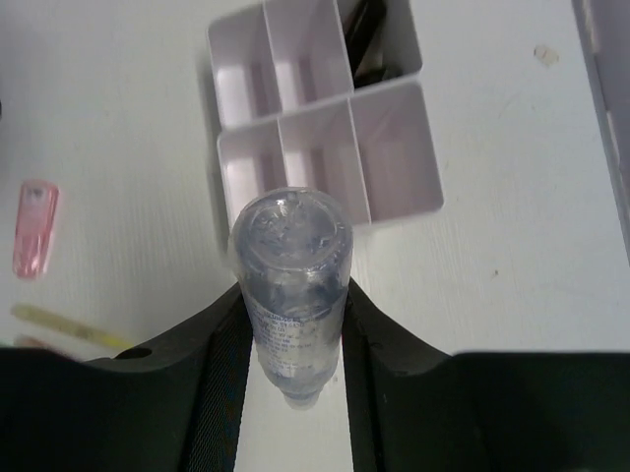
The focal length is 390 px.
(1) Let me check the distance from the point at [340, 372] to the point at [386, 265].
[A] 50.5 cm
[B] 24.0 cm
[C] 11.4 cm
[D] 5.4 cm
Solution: [C] 11.4 cm
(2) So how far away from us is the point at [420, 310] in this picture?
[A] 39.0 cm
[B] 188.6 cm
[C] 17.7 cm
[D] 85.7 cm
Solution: [A] 39.0 cm
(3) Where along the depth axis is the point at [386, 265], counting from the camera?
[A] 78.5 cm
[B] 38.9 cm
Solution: [B] 38.9 cm
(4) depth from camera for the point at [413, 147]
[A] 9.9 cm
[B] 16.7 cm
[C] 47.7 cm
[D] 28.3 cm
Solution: [D] 28.3 cm
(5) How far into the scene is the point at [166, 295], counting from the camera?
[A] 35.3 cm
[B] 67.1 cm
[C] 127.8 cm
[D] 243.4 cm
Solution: [A] 35.3 cm
